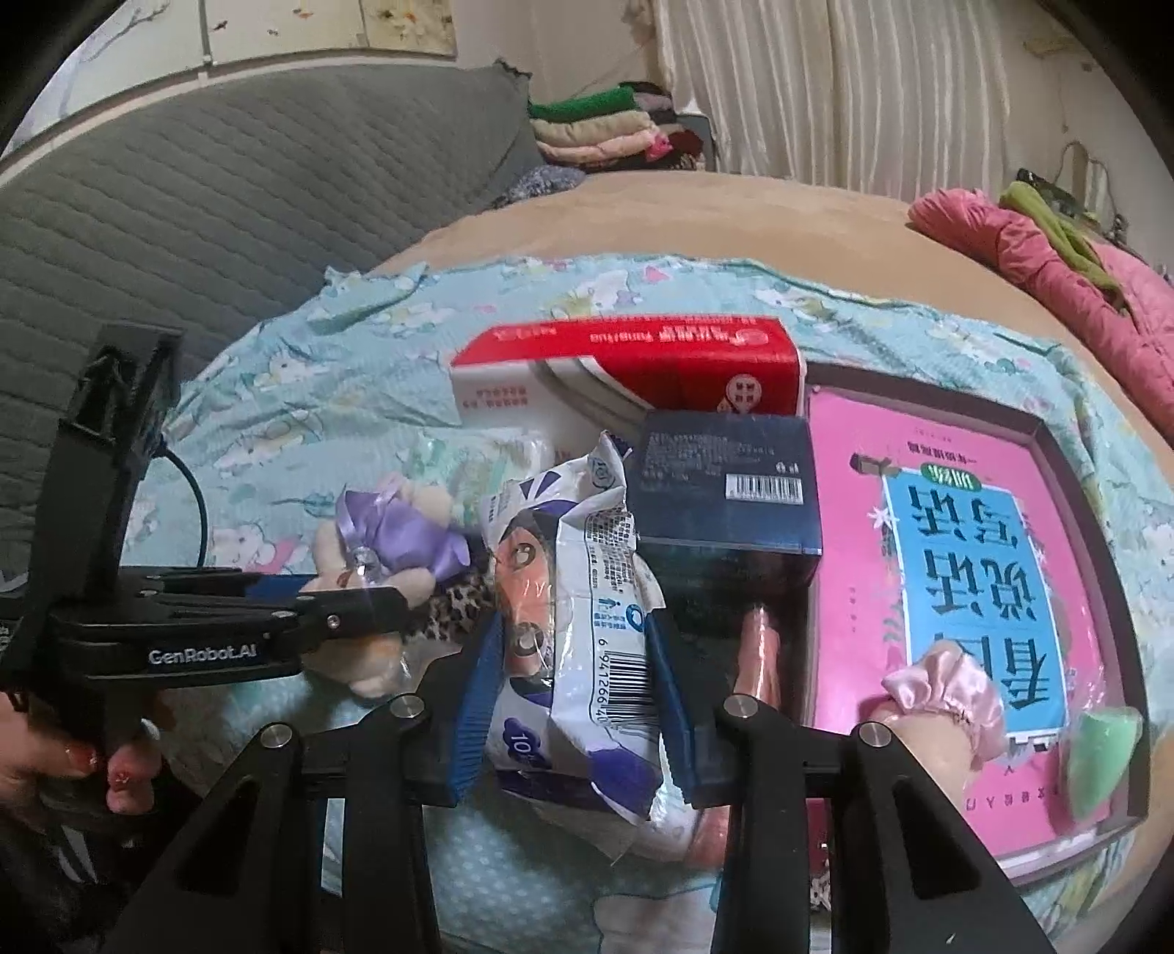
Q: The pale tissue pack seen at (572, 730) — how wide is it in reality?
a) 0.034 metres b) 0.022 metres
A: a)
